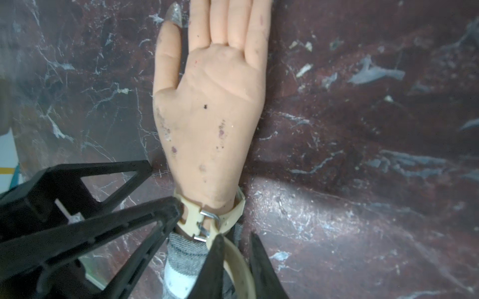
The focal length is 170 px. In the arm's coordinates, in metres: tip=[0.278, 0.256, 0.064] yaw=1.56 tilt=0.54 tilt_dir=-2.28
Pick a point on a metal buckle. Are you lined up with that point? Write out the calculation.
Metal buckle: at (210, 215)
Spot straight below the gripper: (263, 203)
Offset right in the picture ≈ -0.025 m
Offset up in the picture ≈ 0.005 m (measured in the arm's xy plane; from this camera angle, the point appears below the landing spot)
Picture right, in the arm's axes = (cos(yaw), sin(yaw)) = (cos(1.56), sin(1.56)) = (0.011, 1.000)
Picture up, in the arm's axes = (-sin(yaw), cos(yaw)) = (-1.000, 0.011)
Move = offset right × picture right + offset up × picture up = -0.025 × (0.011, 1.000) + 0.005 × (-1.000, 0.011) = (-0.005, -0.025) m
Goal = tip + move = (0.278, 0.256) + (-0.005, -0.025) = (0.273, 0.231) m
Length of the move = √((-0.005)² + (-0.025)²) = 0.025 m
Lined up (within 0.02 m)? 0.025 ≥ 0.02, so no
